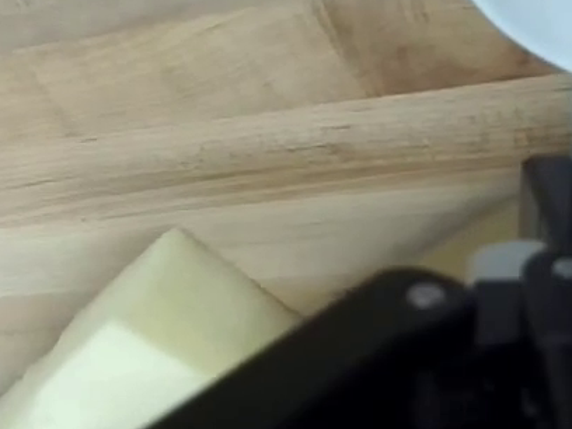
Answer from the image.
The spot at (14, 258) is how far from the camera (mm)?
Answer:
It's about 485 mm away.
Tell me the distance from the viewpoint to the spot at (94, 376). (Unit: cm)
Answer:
It's 43.2 cm away.
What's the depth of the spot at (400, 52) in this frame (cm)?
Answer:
About 33.8 cm from the camera.
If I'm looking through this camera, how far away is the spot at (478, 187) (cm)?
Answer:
The spot at (478, 187) sits about 37.0 cm away.
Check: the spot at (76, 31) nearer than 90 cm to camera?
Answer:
yes
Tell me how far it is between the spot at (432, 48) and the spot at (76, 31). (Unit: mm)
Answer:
Roughly 129 mm.
